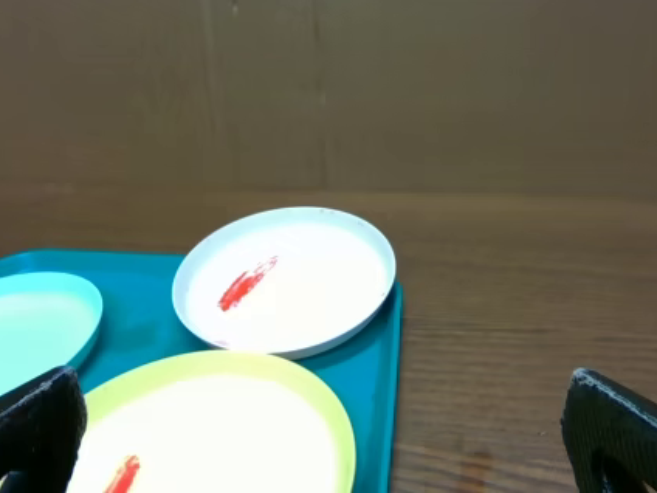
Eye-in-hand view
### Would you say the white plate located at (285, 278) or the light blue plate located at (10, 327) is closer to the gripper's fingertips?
The white plate

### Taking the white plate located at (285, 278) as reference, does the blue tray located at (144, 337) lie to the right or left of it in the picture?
Left

